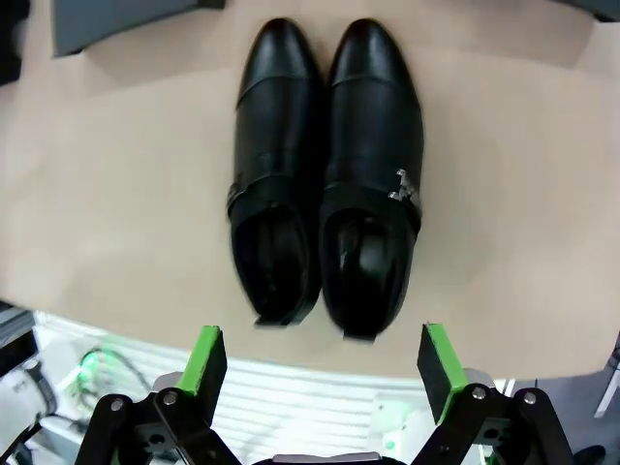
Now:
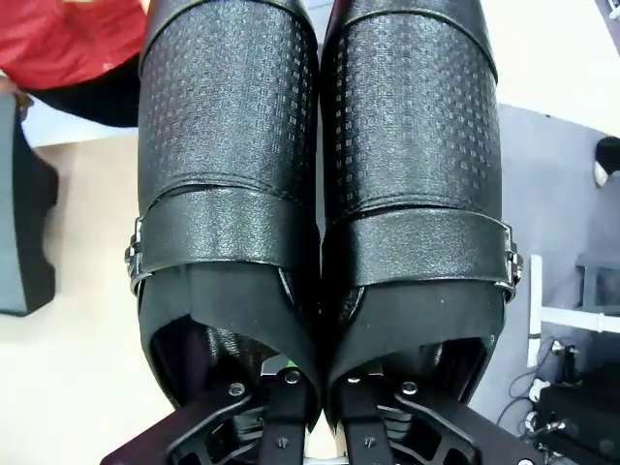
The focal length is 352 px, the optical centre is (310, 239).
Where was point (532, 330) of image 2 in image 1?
out of view
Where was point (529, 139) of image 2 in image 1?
out of view
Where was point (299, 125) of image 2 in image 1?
moved
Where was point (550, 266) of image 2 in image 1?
out of view
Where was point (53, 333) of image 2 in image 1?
[214, 51]
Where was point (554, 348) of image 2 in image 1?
out of view
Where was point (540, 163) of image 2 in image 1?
out of view
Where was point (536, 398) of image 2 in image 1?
out of view
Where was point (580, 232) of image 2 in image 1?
out of view
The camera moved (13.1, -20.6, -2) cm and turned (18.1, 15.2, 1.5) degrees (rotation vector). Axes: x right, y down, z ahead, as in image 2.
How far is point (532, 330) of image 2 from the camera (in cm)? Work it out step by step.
Same point in image 1: out of view, so can't triangulate
Depth by eye ≈ 119.1 cm
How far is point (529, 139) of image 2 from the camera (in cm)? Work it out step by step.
Same point in image 1: out of view, so can't triangulate
Depth by eye ≈ 127.2 cm
